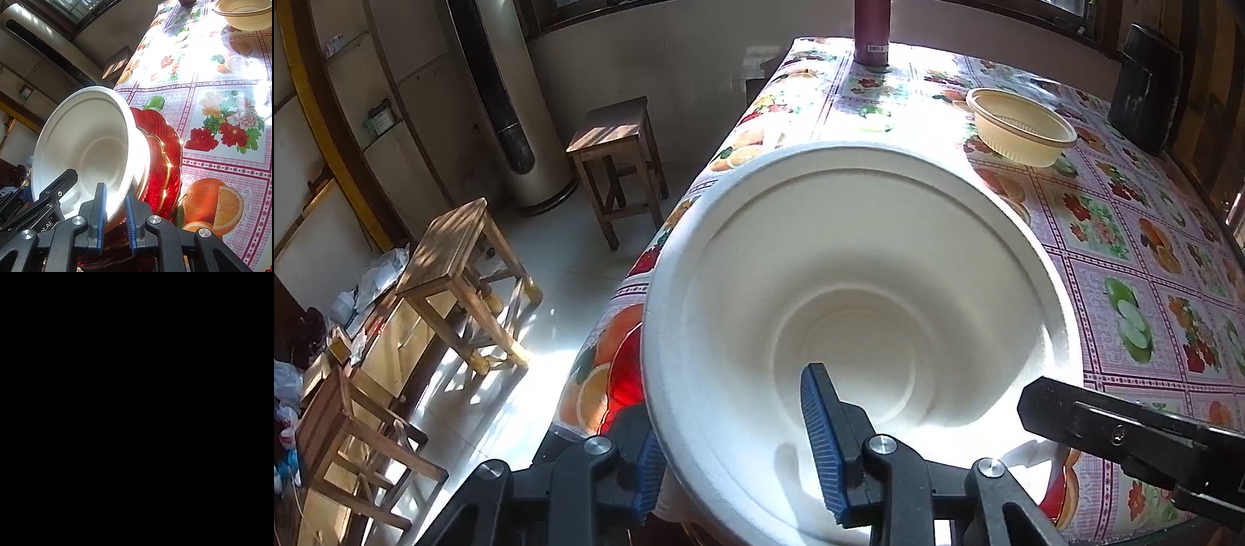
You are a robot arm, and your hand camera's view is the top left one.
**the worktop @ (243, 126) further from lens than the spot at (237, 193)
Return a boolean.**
true

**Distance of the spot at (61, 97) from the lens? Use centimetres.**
roughly 191.5 centimetres

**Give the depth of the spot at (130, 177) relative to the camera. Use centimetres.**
roughly 10.0 centimetres

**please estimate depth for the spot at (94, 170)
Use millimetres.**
roughly 176 millimetres

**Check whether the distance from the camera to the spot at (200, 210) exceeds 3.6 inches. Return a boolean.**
true

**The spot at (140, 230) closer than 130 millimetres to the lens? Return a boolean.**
true

